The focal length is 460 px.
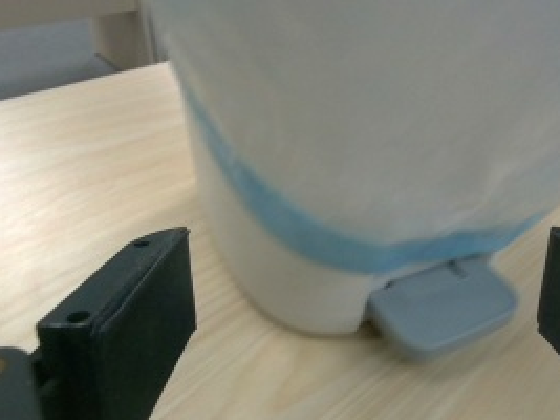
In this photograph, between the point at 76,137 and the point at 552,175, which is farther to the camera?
the point at 76,137

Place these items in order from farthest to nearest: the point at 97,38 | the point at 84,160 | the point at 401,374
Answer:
the point at 97,38 → the point at 84,160 → the point at 401,374

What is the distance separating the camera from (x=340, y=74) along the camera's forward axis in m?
0.12

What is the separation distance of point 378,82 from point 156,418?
6.53 inches

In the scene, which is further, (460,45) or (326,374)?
(326,374)

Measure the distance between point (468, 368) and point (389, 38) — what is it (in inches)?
6.85

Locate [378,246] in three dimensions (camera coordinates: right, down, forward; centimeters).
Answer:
(3.8, 1.4, 17.0)

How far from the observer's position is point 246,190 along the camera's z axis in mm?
173

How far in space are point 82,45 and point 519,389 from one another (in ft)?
7.72

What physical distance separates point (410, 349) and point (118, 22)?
1.88 m

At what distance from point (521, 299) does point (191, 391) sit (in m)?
0.19

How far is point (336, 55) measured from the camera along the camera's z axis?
11.5cm

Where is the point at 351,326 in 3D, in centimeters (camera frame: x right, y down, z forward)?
(3.5, 5.7, 21.8)

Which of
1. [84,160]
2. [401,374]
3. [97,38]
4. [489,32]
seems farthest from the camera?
[97,38]

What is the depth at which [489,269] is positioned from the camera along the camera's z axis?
21.5cm

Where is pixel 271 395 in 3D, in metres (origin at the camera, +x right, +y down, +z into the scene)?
(-0.003, 0.084, 0.205)

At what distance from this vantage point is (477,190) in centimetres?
15.0

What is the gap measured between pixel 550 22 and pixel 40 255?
0.26 metres

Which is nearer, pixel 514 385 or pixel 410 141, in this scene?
pixel 410 141

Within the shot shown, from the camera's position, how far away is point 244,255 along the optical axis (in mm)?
215

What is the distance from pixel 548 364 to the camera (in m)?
0.22

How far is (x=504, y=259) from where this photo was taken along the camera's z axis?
0.904 feet

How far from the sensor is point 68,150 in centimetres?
34.4
